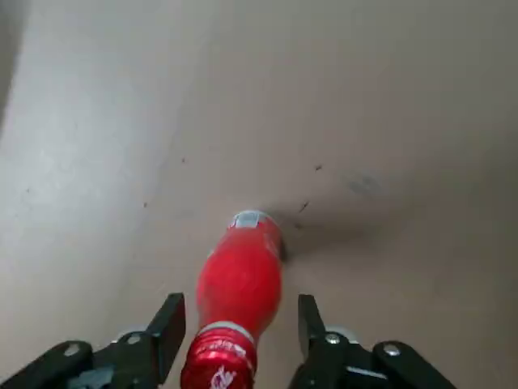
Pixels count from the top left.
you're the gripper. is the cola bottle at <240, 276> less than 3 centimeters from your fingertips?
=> yes
